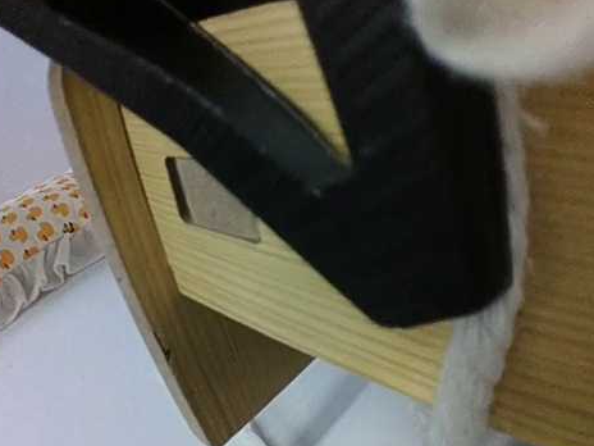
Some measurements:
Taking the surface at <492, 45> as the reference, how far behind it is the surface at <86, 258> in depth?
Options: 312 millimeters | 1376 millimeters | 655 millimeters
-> 312 millimeters
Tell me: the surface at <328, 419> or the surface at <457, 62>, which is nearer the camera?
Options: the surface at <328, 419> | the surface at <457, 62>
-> the surface at <457, 62>
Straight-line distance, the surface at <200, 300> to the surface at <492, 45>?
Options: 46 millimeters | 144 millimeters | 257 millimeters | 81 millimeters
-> 81 millimeters
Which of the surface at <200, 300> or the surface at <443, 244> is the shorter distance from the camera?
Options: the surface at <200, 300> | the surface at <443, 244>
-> the surface at <443, 244>
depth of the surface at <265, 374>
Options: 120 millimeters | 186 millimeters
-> 120 millimeters
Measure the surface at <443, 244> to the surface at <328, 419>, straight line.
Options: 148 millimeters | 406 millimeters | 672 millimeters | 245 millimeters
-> 148 millimeters
